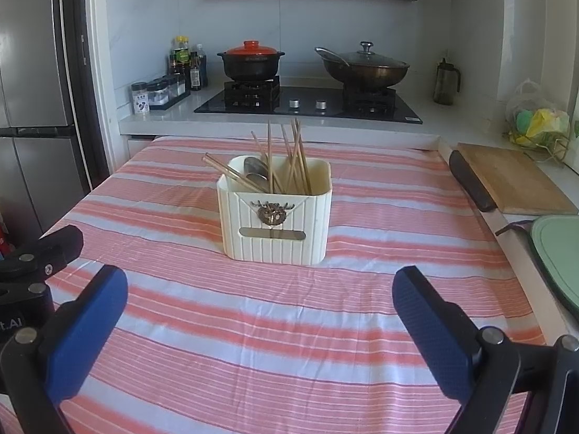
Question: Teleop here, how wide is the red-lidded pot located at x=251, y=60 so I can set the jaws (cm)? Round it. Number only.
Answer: 21

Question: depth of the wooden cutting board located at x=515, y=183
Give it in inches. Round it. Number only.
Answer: 20

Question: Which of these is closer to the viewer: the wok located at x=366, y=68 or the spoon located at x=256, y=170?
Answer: spoon

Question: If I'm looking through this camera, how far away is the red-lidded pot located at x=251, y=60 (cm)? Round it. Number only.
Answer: 109

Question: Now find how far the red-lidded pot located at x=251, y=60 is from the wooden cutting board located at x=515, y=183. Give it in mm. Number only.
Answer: 910

